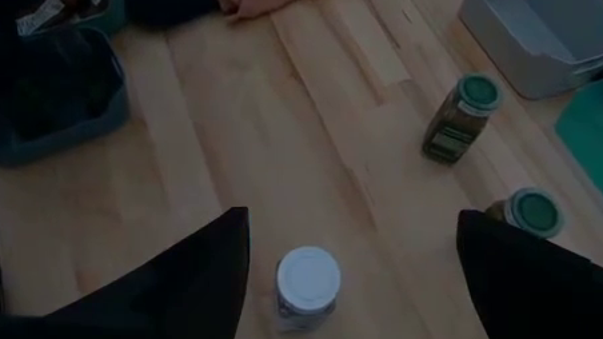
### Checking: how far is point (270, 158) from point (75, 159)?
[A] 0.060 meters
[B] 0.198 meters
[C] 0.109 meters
B

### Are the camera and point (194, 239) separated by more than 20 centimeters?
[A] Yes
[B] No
B

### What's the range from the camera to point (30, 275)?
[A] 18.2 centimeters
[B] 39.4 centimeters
B

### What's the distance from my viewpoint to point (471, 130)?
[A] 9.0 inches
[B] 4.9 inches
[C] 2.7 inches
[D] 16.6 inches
D

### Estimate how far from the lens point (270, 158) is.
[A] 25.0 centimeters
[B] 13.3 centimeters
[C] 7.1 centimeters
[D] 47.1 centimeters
D

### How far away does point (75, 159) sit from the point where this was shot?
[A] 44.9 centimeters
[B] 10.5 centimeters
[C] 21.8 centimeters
A

